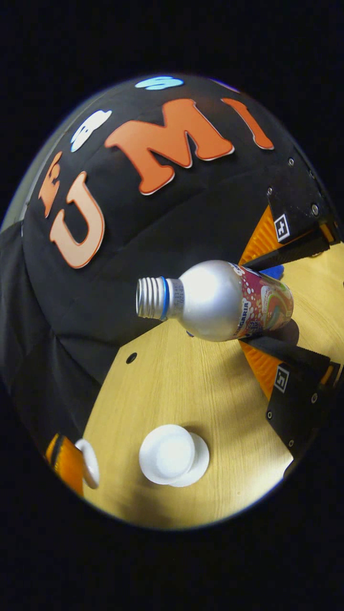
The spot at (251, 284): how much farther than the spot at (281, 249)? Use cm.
Roughly 2.4 cm.
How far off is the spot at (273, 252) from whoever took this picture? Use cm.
Roughly 7.7 cm.
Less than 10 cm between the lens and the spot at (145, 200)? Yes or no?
No.
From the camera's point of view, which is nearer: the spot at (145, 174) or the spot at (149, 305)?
The spot at (149, 305).
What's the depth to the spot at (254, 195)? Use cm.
Roughly 28.3 cm.
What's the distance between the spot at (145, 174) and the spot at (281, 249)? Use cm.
Roughly 36.5 cm.
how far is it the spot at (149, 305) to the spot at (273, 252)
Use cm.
Roughly 9.7 cm.
